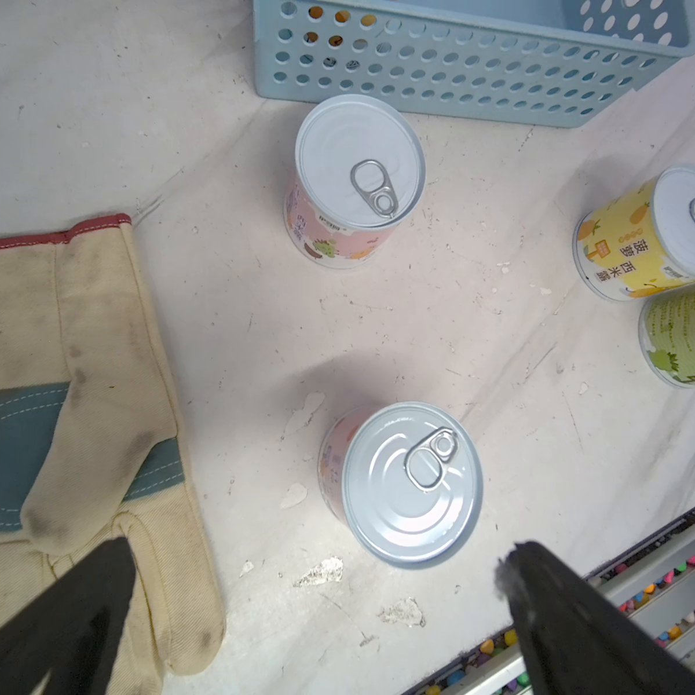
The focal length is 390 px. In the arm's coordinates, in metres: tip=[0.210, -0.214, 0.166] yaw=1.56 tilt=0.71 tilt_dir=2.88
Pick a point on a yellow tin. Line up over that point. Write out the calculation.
Yellow tin: pixel (650, 241)
Going straight down, the gripper lands at: (275, 486)
Error right in the picture ≈ 0.236 m
Error up in the picture ≈ 0.143 m
Picture right, in the arm's axes = (cos(yaw), sin(yaw)) = (cos(1.56), sin(1.56)) = (0.011, 1.000)
Picture up, in the arm's axes = (-sin(yaw), cos(yaw)) = (-1.000, 0.011)
Move = error right × picture right + error up × picture up = 0.236 × (0.011, 1.000) + 0.143 × (-1.000, 0.011) = (-0.140, 0.238) m
Goal = tip + move = (0.210, -0.214) + (-0.140, 0.238) = (0.070, 0.024) m
Length of the move = √((-0.140)² + 0.238²) = 0.276 m
Lined up before moving (within 0.02 m)? 0.276 ≥ 0.02, so no
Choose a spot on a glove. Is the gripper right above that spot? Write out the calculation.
Glove: pixel (19, 391)
Going straight down, the gripper lands at: (275, 486)
Error right in the picture ≈ -0.140 m
Error up in the picture ≈ 0.051 m
Picture right, in the arm's axes = (cos(yaw), sin(yaw)) = (cos(1.56), sin(1.56)) = (0.011, 1.000)
Picture up, in the arm's axes = (-sin(yaw), cos(yaw)) = (-1.000, 0.011)
Move = error right × picture right + error up × picture up = -0.140 × (0.011, 1.000) + 0.051 × (-1.000, 0.011) = (-0.053, -0.139) m
Goal = tip + move = (0.210, -0.214) + (-0.053, -0.139) = (0.157, -0.353) m
Length of the move = √((-0.053)² + (-0.139)²) = 0.149 m
Lined up (within 0.02 m)? 0.149 ≥ 0.02, so no
